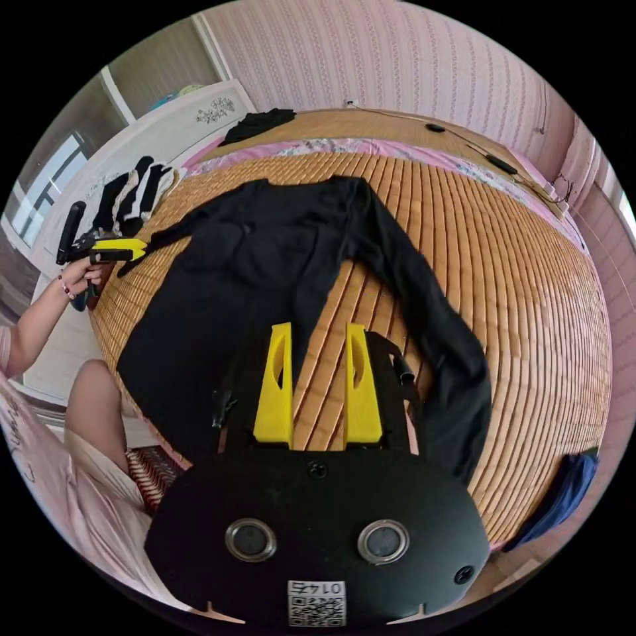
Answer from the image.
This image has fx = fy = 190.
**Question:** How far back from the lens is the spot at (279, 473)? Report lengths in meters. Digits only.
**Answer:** 0.04

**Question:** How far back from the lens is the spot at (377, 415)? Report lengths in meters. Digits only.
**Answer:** 0.06

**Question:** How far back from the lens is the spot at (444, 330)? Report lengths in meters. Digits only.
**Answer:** 0.19

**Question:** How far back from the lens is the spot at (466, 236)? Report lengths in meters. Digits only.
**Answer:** 0.25

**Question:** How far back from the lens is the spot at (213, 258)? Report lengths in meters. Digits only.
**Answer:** 0.30

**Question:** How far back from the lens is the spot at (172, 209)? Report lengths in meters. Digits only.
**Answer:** 0.48

